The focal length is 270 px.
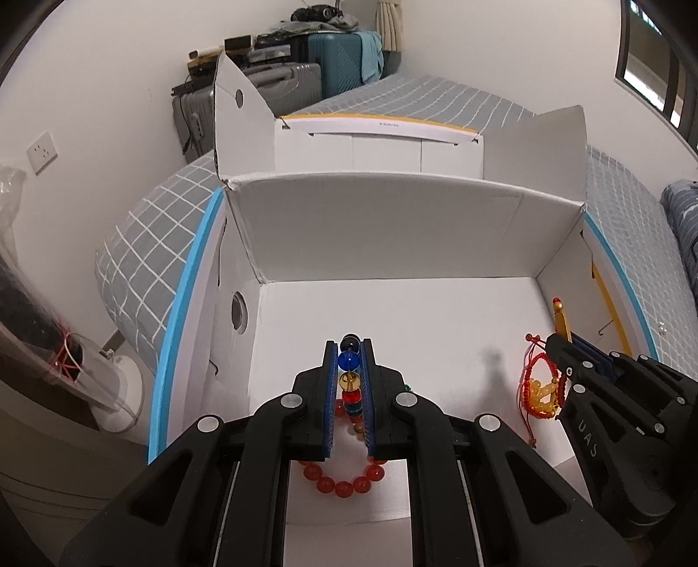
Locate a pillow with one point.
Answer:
(685, 227)

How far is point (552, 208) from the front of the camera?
18.8 cm

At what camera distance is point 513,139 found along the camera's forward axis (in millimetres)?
287

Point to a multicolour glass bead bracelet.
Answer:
(349, 360)

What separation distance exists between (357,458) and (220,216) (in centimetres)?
19.7

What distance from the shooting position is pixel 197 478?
0.045 m

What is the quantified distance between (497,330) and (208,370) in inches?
9.85

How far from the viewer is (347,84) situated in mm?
787

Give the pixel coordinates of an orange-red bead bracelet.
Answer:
[345, 482]

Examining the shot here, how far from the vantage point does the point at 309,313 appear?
0.797ft

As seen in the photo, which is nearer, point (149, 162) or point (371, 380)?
point (371, 380)

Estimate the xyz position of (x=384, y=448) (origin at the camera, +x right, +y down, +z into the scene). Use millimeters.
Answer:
(10, 46, 66)

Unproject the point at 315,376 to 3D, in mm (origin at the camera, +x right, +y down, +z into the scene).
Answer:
(-12, 33, 96)

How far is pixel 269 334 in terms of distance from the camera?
229 mm

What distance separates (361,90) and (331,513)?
1041 mm

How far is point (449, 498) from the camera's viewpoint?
0.139 ft

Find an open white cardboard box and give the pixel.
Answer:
[393,227]

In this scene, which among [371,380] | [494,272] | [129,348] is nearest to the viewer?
[371,380]

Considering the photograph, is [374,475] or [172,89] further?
[172,89]

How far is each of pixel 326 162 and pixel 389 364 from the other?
0.299 metres

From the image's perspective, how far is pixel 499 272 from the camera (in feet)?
0.867
